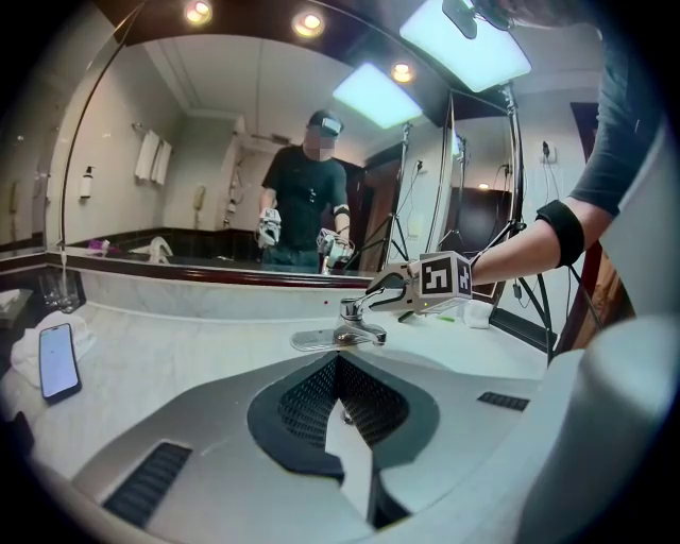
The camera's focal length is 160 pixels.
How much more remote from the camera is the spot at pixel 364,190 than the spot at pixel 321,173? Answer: Around 41.6 inches.
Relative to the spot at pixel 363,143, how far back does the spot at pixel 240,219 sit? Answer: Around 12.1 inches.
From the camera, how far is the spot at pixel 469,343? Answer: Around 16.3 inches.
